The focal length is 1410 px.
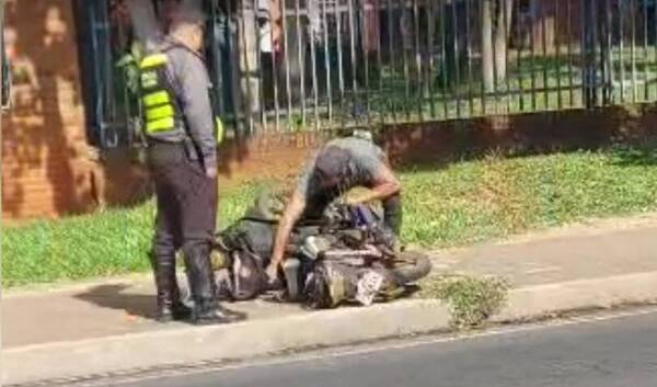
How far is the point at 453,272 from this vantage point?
955 centimetres

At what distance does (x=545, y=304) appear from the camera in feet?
28.6

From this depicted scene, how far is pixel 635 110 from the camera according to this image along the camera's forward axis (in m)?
14.2

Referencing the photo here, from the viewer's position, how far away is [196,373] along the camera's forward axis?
25.4 feet

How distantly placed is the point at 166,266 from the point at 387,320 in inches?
53.0

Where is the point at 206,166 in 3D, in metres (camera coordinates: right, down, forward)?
(-0.70, -0.16, 8.12)

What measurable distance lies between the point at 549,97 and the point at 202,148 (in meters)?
6.88

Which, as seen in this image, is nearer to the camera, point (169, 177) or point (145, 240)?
point (169, 177)

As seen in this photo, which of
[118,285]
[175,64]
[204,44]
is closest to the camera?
[175,64]

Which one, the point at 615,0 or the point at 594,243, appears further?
the point at 615,0

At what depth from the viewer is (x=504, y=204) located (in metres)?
11.8

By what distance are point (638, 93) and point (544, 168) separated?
7.45ft

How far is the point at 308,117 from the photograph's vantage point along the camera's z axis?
13.6 metres

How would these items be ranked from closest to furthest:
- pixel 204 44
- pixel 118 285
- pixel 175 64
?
pixel 175 64
pixel 118 285
pixel 204 44

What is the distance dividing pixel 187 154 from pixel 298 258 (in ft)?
3.87

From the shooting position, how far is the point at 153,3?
1280 cm

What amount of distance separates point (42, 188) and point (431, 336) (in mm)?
5225

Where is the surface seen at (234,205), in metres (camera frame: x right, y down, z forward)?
(-0.80, 0.10, 12.09)

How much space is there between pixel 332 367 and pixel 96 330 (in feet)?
5.08

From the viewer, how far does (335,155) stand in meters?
9.06

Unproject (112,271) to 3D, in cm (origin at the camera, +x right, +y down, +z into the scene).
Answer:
(-156, 56, 1021)

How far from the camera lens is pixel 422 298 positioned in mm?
8617

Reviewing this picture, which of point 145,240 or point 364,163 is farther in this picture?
point 145,240
